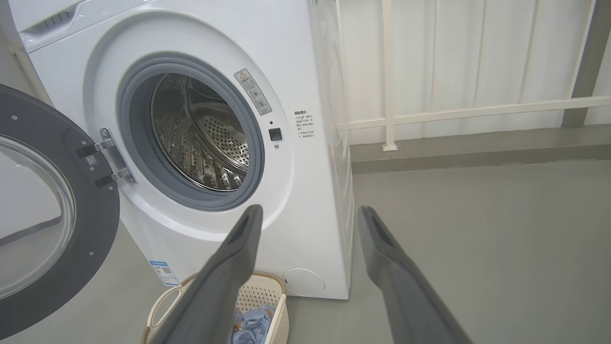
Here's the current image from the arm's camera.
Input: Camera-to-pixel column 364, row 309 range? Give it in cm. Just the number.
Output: 59.5
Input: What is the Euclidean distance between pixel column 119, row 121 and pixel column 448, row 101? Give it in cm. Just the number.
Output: 133.3
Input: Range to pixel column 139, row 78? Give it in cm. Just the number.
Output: 47.4
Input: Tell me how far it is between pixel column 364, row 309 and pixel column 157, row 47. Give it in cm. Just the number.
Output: 72.6
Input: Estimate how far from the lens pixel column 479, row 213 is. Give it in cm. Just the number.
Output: 85.1
